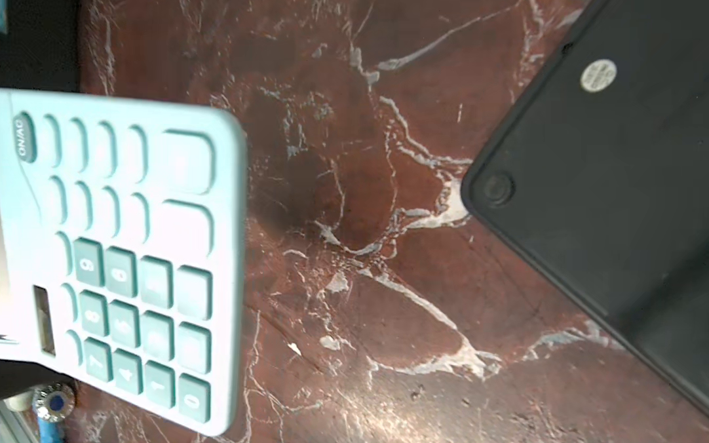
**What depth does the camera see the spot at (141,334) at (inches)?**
6.3 in from the camera.

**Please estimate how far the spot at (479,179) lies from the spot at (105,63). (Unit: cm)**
approx 33.4 cm

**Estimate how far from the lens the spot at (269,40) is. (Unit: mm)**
Estimated at 266 mm.

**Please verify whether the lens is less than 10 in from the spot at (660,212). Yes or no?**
yes

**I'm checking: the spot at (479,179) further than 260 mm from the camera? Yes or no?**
no

